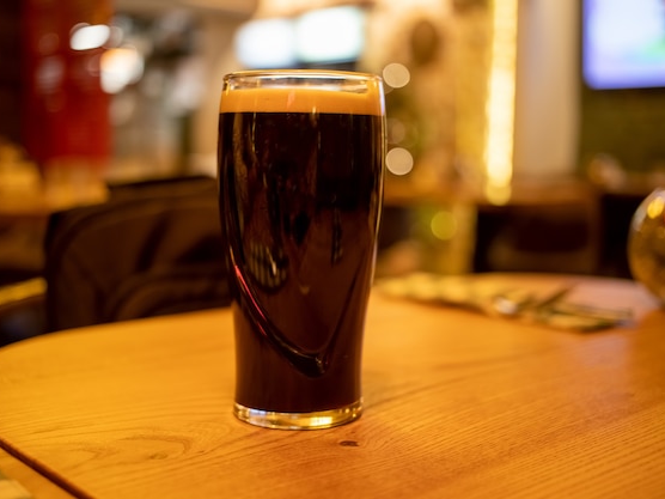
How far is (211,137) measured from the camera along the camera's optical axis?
9492 mm

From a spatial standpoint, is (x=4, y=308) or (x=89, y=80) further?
(x=89, y=80)

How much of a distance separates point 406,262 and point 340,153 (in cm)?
504

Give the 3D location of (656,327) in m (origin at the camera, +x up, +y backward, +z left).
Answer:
(-0.08, -0.85, -0.34)

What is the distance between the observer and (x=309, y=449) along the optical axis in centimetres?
48

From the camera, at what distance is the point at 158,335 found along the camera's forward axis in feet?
2.59

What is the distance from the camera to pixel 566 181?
4.19m

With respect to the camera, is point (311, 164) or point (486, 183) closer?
point (311, 164)

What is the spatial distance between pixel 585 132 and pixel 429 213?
1.10 metres

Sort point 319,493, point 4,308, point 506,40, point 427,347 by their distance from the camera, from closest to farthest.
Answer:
point 319,493, point 427,347, point 4,308, point 506,40

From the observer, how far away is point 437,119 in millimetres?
5920

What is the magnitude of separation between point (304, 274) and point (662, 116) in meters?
4.30

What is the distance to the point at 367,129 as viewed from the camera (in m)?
0.53

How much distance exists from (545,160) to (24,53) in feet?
10.9

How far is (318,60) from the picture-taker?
7.27 m

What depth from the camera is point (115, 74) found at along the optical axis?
9.99m

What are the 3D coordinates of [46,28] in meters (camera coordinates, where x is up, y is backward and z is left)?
(1.32, -4.83, 1.71)

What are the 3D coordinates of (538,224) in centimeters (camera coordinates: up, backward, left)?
(9, -302, -76)

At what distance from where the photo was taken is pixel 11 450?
1.52ft

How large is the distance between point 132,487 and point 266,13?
7.96 metres

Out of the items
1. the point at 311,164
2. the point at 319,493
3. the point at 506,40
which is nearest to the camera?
the point at 319,493

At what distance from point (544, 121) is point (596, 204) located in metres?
2.09

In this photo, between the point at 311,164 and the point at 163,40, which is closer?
the point at 311,164
